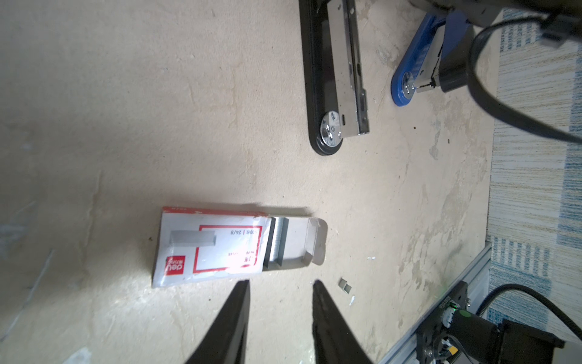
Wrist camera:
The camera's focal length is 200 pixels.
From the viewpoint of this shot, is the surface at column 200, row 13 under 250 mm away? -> yes
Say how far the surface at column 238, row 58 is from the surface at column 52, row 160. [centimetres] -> Straight line: 11.1 cm.
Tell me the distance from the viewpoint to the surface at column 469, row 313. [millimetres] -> Around 350 mm.
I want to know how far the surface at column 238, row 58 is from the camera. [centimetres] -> It's roughly 13.7 cm from the lens.
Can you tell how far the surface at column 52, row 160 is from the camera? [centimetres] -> 9.4 cm.
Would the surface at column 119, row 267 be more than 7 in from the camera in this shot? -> no
